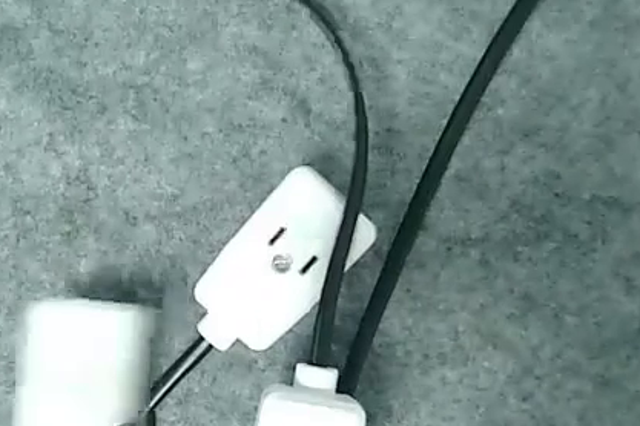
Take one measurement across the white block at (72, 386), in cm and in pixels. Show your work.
Actual size ≈ 3.9 cm
Endpoints: (15, 380), (145, 394)
Size in the image = √((145 - 15)² + (394 - 380)²) = 131 px
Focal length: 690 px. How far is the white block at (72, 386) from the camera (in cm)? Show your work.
Distance from the camera = focal length · actual size / size in the image = 690 · 3.9 / 131 = 20.5 cm
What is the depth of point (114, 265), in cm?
21.7
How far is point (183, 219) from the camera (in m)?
0.214
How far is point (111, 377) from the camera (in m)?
0.202
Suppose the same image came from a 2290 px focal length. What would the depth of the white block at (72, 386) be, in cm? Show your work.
Distance from the camera = focal length · actual size / size in the image = 2290 · 3.9 / 131 = 68.2 cm
